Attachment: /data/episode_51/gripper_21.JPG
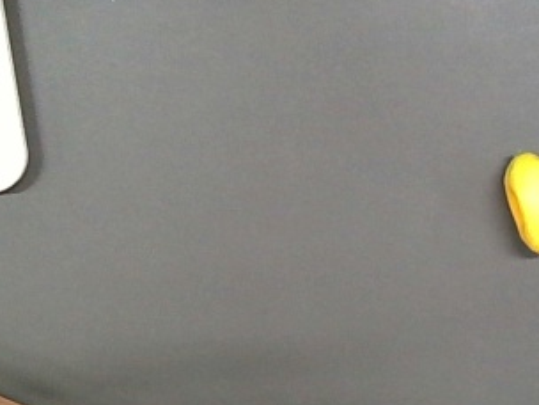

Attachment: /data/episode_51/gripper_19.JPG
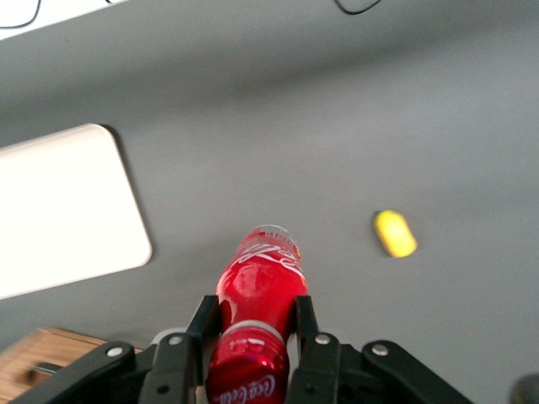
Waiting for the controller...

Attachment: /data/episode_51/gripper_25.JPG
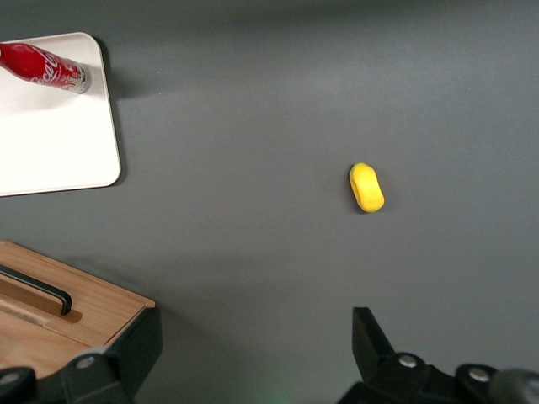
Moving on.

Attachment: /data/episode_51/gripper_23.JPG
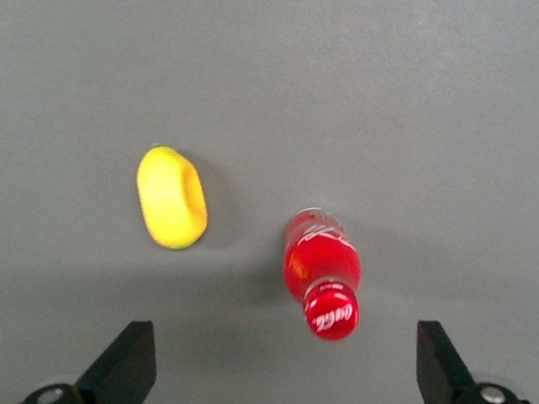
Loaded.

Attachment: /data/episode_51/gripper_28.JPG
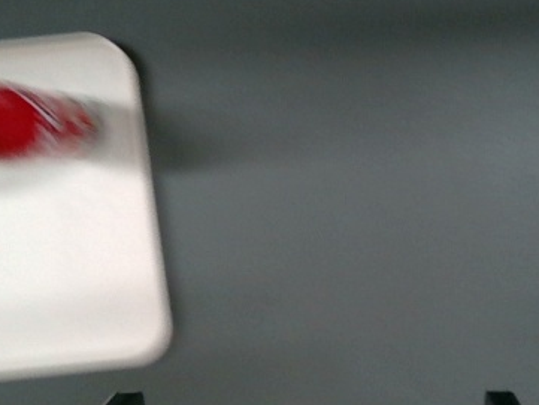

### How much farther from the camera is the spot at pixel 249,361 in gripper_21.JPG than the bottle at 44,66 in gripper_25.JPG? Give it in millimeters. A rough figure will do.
163 mm

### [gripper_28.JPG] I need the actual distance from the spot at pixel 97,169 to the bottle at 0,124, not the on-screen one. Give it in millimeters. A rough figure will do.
~142 mm

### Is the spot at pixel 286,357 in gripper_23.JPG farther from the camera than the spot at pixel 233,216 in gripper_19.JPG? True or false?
false

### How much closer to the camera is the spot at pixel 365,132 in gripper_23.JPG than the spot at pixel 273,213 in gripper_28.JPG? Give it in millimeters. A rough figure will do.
96 mm

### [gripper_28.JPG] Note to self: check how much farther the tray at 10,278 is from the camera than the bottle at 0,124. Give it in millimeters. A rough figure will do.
~155 mm

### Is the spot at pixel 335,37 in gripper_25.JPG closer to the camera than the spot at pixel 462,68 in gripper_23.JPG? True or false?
false

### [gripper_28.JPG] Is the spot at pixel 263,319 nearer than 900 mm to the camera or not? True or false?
true

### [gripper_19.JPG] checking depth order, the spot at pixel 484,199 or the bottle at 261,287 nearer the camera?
the bottle at 261,287

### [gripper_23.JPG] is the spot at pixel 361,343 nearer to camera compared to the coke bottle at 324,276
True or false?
false

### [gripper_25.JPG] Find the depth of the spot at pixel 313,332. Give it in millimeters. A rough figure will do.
~618 mm

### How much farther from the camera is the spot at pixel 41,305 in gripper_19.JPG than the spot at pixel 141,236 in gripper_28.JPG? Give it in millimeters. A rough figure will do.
142 mm

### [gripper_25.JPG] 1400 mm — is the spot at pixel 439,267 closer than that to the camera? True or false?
true

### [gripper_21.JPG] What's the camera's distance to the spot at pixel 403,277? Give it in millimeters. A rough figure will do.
~586 mm

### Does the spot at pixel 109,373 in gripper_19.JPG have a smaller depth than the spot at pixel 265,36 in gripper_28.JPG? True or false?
true

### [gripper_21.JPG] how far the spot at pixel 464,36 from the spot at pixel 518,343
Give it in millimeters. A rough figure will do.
~270 mm

